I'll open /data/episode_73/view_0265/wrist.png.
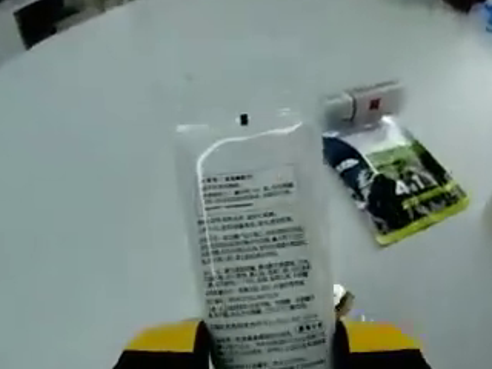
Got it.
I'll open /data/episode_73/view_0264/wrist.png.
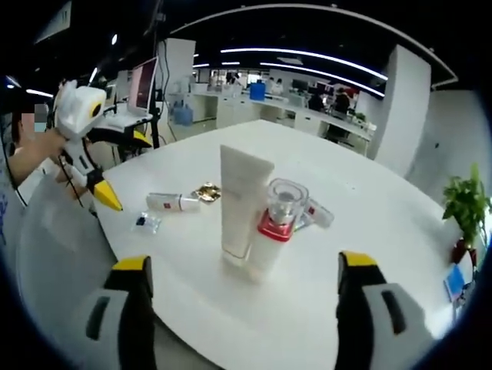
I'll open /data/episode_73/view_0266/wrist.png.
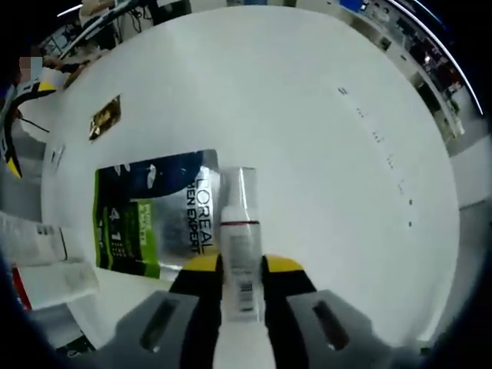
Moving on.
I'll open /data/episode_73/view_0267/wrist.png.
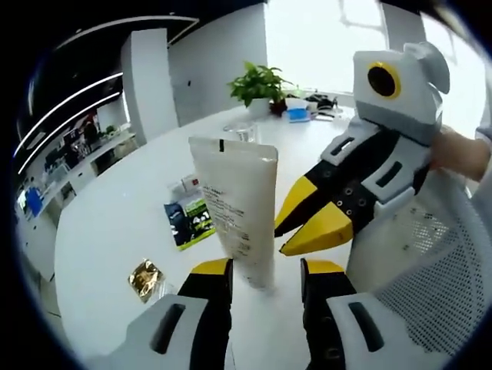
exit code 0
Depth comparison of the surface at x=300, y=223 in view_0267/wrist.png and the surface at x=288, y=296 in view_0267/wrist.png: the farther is the surface at x=288, y=296 in view_0267/wrist.png.
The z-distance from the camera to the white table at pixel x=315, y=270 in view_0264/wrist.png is 0.24 m.
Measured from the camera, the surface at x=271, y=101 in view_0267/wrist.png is 0.96 m away.
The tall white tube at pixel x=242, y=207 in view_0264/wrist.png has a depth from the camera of 0.17 m.
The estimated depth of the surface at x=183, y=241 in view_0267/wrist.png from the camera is 0.25 m.
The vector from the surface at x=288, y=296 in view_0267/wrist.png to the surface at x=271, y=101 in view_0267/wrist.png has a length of 1.07 m.
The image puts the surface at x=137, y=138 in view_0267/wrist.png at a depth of 2.10 m.
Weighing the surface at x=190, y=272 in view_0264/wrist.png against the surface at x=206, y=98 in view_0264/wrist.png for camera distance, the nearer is the surface at x=190, y=272 in view_0264/wrist.png.
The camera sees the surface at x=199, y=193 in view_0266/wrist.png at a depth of 0.13 m.
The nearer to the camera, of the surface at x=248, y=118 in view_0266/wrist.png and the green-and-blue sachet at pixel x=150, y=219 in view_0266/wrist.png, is the green-and-blue sachet at pixel x=150, y=219 in view_0266/wrist.png.
